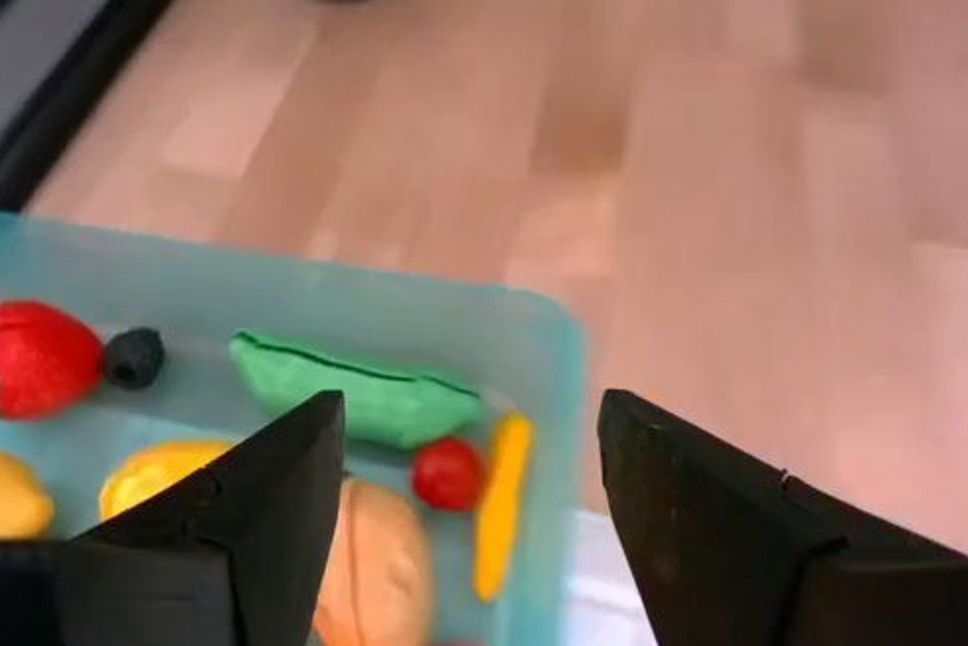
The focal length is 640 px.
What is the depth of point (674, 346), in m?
0.276
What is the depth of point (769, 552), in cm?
6.1
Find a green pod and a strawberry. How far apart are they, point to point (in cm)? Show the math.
Green pod: at (409, 407), depth ≈ 22.7 cm
Strawberry: at (28, 354), depth ≈ 22.6 cm
Gap in the image plane ≈ 13.7 cm
Depth gap = 22.7 - 22.6 = 0.1 cm
Distance = sqrt(gap in the image plane^2 + depth gap^2) = sqrt(13.7^2 + 0.1^2) = 13.7 cm
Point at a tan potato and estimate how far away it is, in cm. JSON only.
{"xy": [370, 621], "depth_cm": 17.7}
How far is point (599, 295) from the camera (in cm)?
28.9
